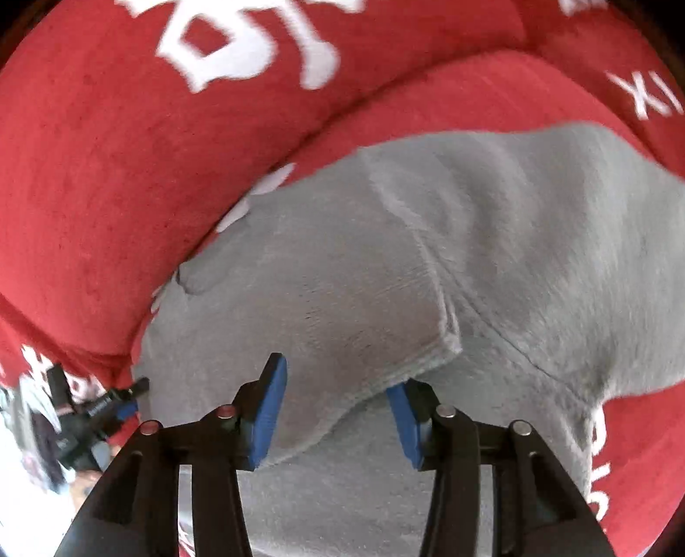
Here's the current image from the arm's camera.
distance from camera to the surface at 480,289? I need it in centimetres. 12.3
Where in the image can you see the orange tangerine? No orange tangerine in this image.
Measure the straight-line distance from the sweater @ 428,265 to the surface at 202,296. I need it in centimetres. 21.6
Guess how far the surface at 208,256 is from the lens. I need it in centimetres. 25.8
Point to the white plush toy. Not in the image.
